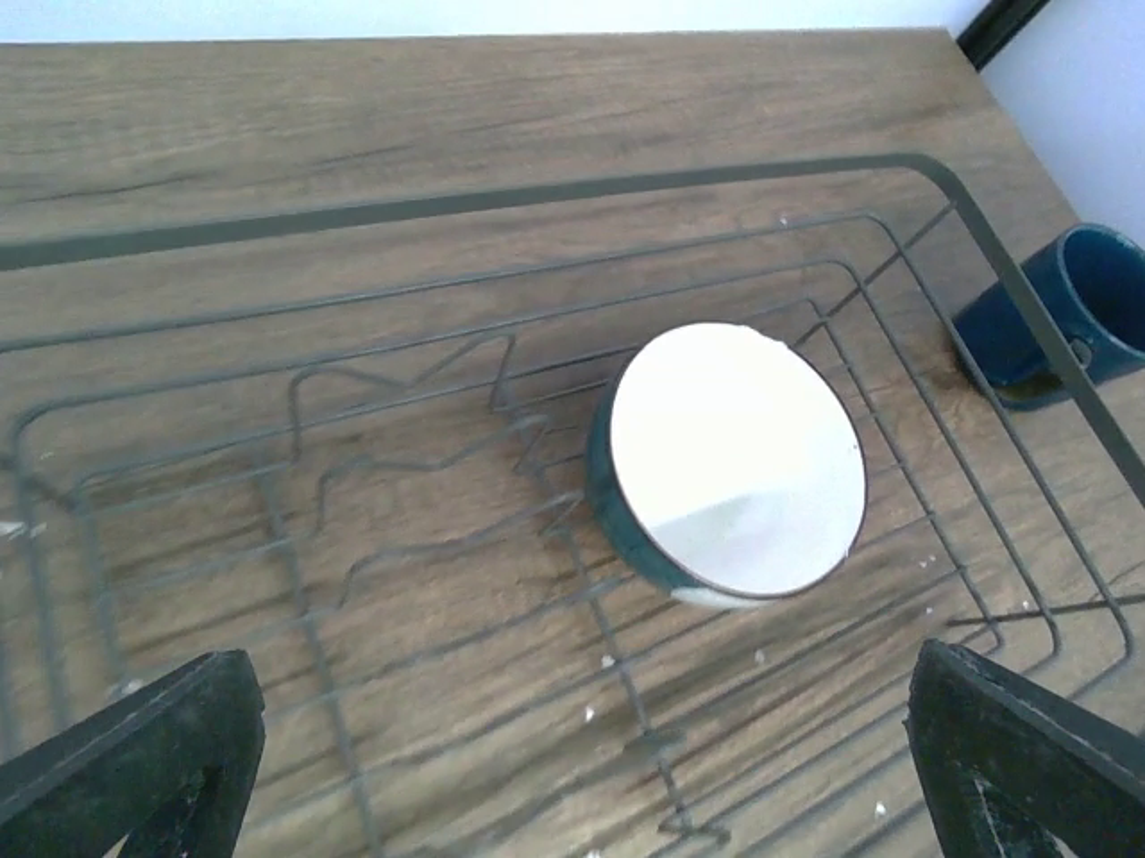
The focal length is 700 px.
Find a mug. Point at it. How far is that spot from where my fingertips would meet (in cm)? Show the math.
Where the fingertips would meet: at (584, 690), depth ≈ 9.5 cm
Mug: at (725, 465), depth ≈ 30.0 cm
Ahead = object depth - fingertip depth = 30.0 - 9.5 = 20.5 cm
Right of the fingertips ≈ 6.2 cm
Down from the fingertips ≈ -2.2 cm
Total distance = sqrt(ahead^2 + right^2 + down^2) = sqrt(20.5^2 + 6.2^2 + (-2.2)^2) = 21.5 cm
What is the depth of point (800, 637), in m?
0.338
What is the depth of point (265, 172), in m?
0.342
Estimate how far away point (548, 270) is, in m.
0.374
